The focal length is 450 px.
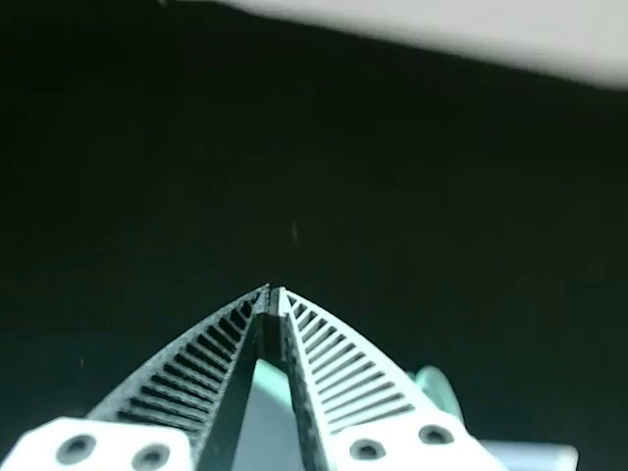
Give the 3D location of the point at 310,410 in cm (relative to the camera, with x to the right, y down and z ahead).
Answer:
(0.1, 3.6, 8.9)

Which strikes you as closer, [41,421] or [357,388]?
[357,388]

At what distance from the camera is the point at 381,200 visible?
1.083 feet

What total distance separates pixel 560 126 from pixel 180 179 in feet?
1.011

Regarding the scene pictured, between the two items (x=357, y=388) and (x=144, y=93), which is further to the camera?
(x=144, y=93)

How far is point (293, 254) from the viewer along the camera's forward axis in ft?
1.020

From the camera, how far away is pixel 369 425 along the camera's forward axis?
77 millimetres

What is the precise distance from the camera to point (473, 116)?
36.0 cm

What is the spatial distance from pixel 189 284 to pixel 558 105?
1.083 ft

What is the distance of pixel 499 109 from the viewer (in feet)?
1.198

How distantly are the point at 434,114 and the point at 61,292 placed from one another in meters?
0.298

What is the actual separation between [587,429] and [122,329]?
32.0cm

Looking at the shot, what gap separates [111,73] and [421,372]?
0.304 metres

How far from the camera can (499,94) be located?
1.210ft

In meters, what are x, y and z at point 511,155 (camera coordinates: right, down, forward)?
(0.165, -0.059, 0.356)

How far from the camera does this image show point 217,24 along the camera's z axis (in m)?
0.348

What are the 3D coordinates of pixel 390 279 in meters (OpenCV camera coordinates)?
(0.061, 0.035, 0.315)

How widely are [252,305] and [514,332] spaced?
254mm

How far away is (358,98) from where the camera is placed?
350 millimetres

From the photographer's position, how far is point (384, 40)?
0.366 metres
